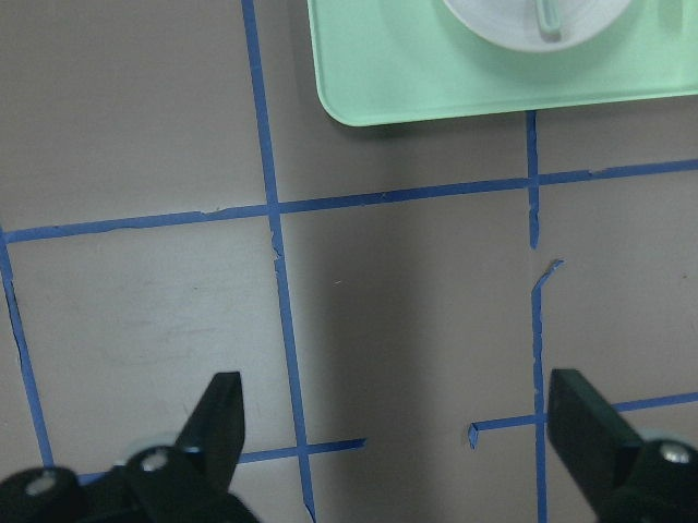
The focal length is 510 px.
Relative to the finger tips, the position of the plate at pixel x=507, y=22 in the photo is higher.
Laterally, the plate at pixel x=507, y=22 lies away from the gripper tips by 10.9 centimetres right.
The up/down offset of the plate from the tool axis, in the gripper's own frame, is 18.0 centimetres up.
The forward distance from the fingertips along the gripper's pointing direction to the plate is 32.3 centimetres.
